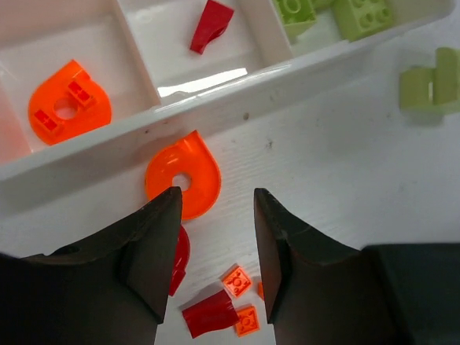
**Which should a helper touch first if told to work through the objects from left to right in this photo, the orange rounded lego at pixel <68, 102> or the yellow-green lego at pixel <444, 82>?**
the orange rounded lego

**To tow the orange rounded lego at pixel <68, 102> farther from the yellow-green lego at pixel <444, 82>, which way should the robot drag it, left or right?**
left

